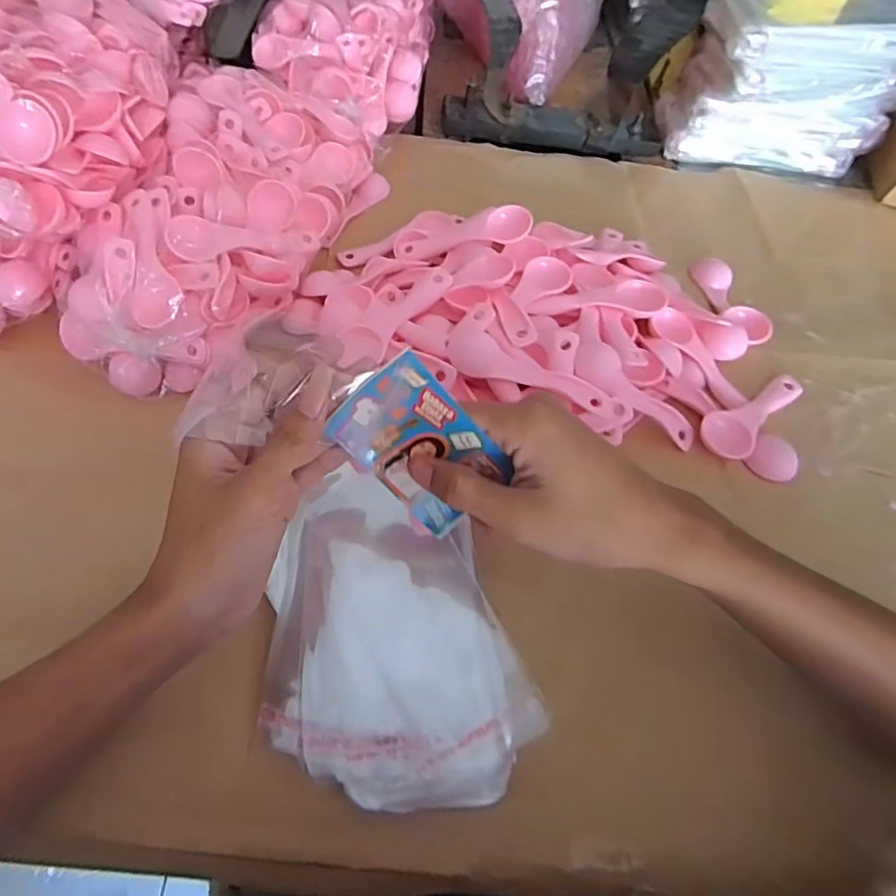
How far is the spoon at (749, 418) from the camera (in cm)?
40.1
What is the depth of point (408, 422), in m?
0.269
